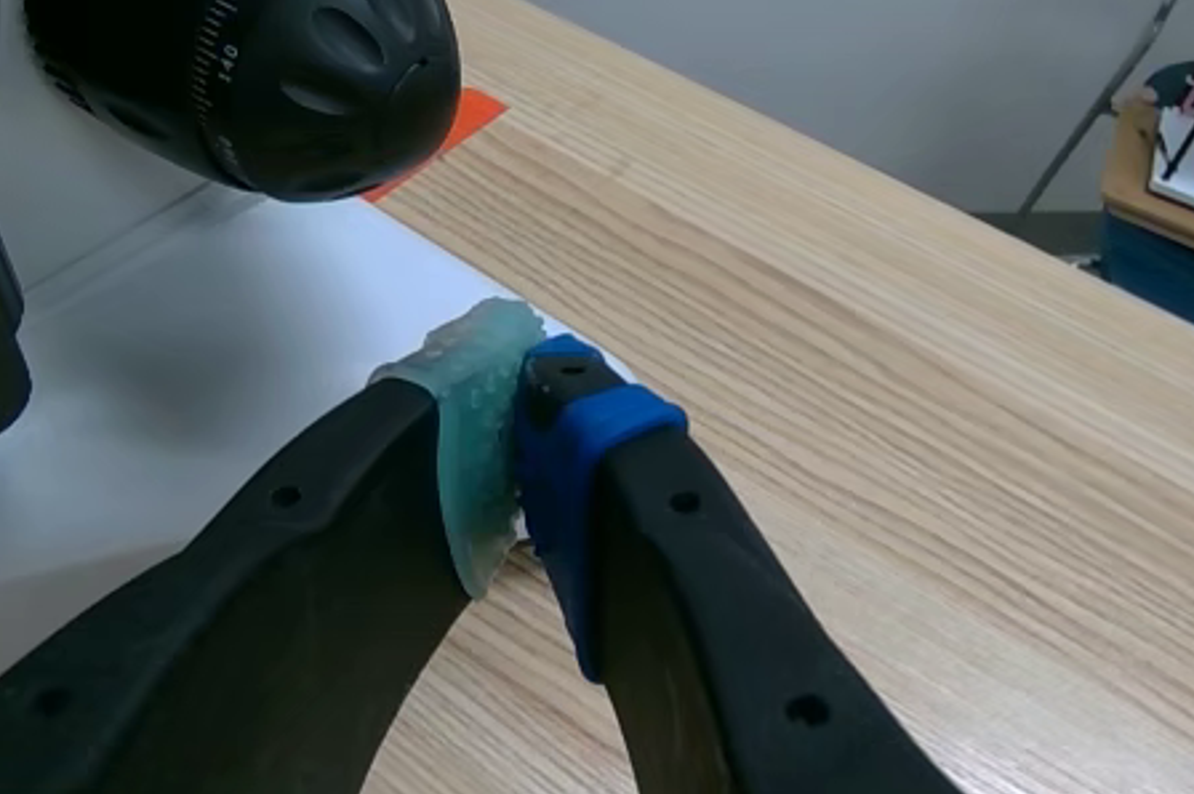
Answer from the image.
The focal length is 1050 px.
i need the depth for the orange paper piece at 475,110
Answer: 14.8in
